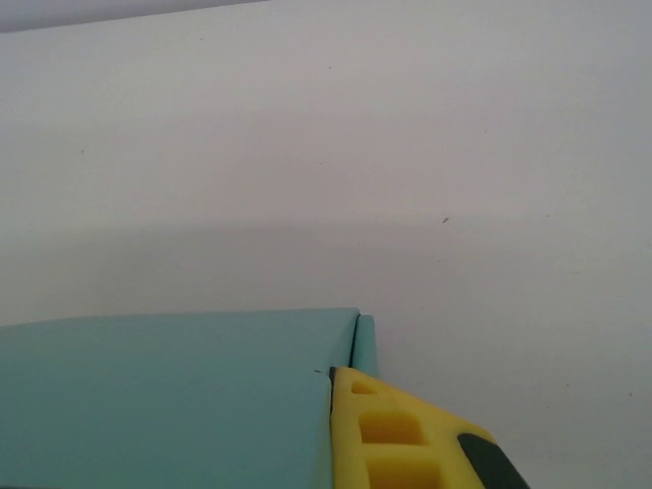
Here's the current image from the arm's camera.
| the spot at pixel (295, 147) depth value | 26.5 centimetres |
| the spot at pixel (582, 75) depth value | 25.6 centimetres |
| the spot at pixel (518, 67) depth value | 27.0 centimetres |
| the spot at pixel (355, 276) depth value | 21.0 centimetres |
| the spot at pixel (128, 104) depth value | 32.0 centimetres |
| the spot at pixel (87, 19) depth value | 40.3 centimetres |
